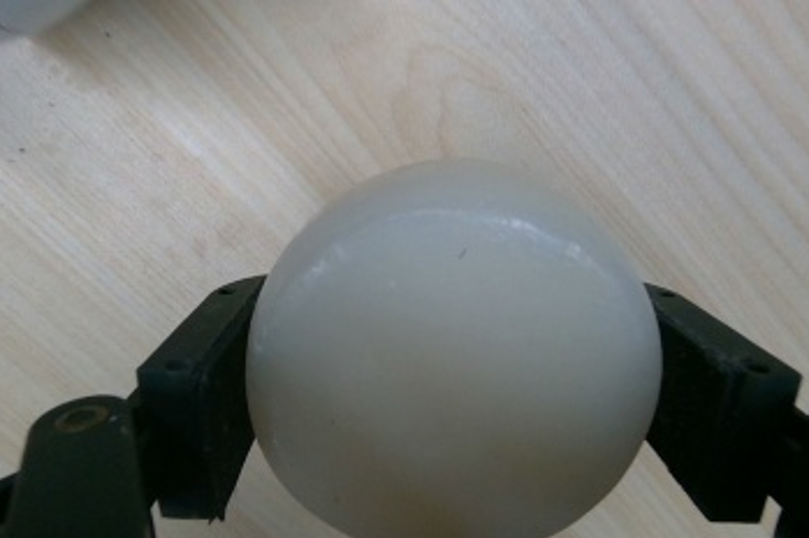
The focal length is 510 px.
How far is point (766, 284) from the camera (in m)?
0.162
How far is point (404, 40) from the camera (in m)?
0.144
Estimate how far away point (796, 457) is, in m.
0.064
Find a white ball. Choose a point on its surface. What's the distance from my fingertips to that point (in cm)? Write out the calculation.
Where the fingertips would meet: at (435, 307), depth: about 11.2 cm
White ball: at (455, 365), depth: about 7.2 cm
Forward = object depth - fingertip depth = 7.2 - 11.2 = -4.0 cm
Right of the fingertips: about 0.0 cm
Down from the fingertips: about 0.6 cm
Straight-line distance = sqrt(forward^2 + right^2 + down^2) = sqrt((-4.0)^2 + 0.0^2 + 0.6^2) = 4.0 cm
